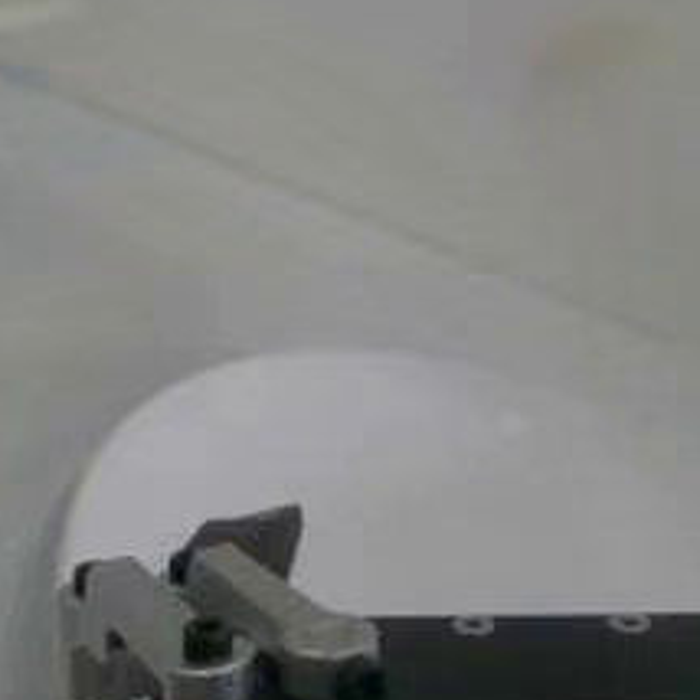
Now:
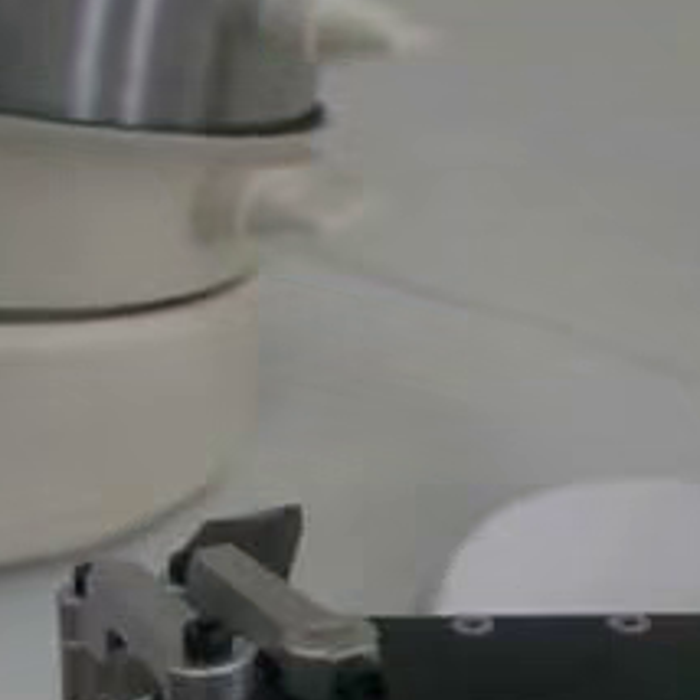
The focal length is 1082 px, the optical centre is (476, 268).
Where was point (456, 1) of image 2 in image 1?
out of view
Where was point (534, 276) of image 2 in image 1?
[296, 128]
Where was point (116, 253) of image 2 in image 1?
out of view
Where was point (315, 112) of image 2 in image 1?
out of view
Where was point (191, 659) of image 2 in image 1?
on the gripper
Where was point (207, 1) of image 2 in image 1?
out of view
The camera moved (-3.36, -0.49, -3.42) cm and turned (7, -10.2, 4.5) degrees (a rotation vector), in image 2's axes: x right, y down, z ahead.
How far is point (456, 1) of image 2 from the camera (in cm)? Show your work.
Same point in image 1: out of view, so can't triangulate
Depth ≈ 71.1 cm
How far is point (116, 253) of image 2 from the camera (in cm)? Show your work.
Same point in image 1: out of view, so can't triangulate
Depth ≈ 31.4 cm
